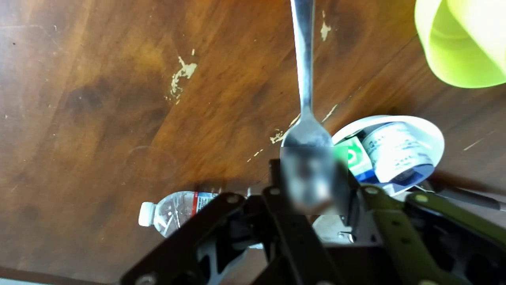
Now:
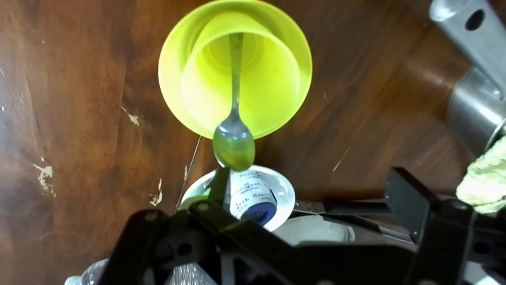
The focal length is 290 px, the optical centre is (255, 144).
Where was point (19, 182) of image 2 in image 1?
[149, 75]
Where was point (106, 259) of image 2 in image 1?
[186, 191]
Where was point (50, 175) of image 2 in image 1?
[188, 75]
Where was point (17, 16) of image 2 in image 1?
out of view
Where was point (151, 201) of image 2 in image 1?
[273, 137]
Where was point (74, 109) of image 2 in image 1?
out of view
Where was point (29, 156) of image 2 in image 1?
[180, 45]
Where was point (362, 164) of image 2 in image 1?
[494, 150]
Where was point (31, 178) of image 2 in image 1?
[164, 74]
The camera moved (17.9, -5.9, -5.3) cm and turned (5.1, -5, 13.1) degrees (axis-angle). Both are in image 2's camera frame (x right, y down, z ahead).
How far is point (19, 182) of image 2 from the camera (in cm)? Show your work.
Same point in image 1: (149, 75)
Lens distortion: small
Corrected for the turn = (149, 75) rotated by (-5.1, 5, -13.1) degrees = (169, 125)
Parallax in x = 169 - 19 = 150 px
Pixels from centre = 169 - 255 = -86 px
Depth = (focal length * move right - pixels from centre * move ahead) / parallax = (290 * 17.9 - (-86) * (-5.3)) / 150 = (5191 - 455.8) / 150 = 4735.2 / 150 = 31.6 cm
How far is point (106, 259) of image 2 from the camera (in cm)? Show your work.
Same point in image 1: (186, 191)
Lens distortion: small
Corrected for the turn = (186, 191) rotated by (-5.1, 5, -13.1) degrees = (226, 229)
Parallax in x = 226 - 106 = 120 px
Pixels from centre = 226 - 255 = -29 px
Depth = (focal length * move right - pixels from centre * move ahead) / parallax = (290 * 17.9 - (-29) * (-5.3)) / 120 = (5191 - 153.7) / 120 = 5037.3 / 120 = 42.0 cm
